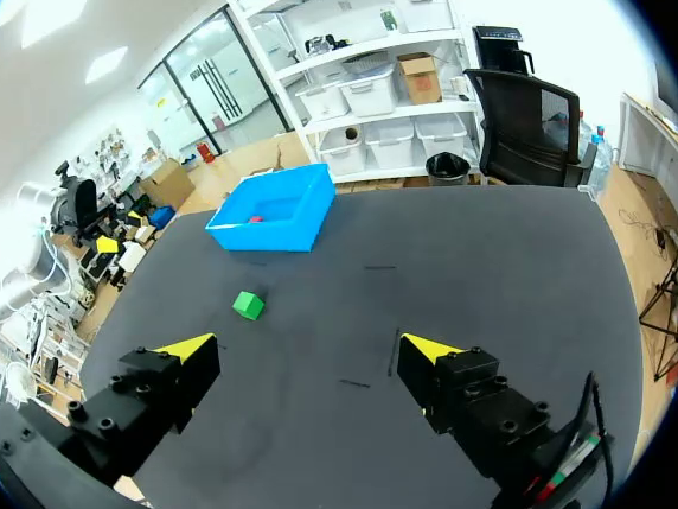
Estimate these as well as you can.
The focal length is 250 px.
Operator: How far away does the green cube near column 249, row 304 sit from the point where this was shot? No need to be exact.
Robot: about 34cm
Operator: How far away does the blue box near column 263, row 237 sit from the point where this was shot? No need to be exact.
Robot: about 42cm
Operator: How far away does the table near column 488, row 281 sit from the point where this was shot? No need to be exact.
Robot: about 27cm
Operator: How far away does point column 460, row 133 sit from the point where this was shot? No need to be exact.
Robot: about 118cm
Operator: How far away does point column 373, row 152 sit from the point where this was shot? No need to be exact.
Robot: about 145cm
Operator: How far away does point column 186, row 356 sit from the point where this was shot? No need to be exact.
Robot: about 7cm
